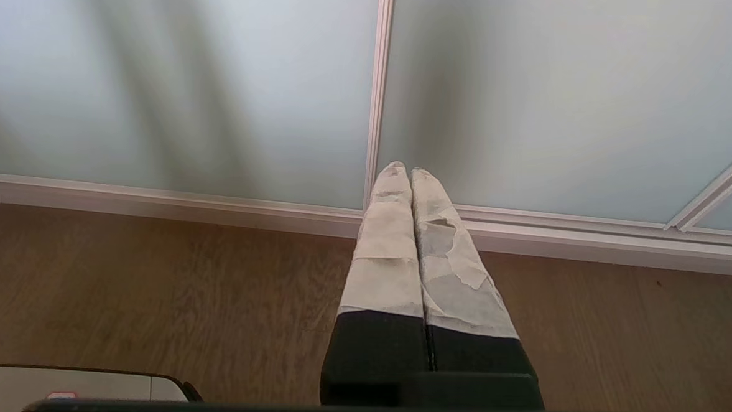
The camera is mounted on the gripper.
Distance of the thin vertical frame strip at pixel (377, 87) from camera < 1100 millimetres?
1) Yes 2) No

1)

From this vantage point, how far off is the surface at (671, 110)?
1) 5294 millimetres 2) 1214 millimetres 3) 582 millimetres 4) 2535 millimetres

3)

Is the surface at (262, 129) less than 900 millimetres out from the lens?
1) Yes 2) No

1)

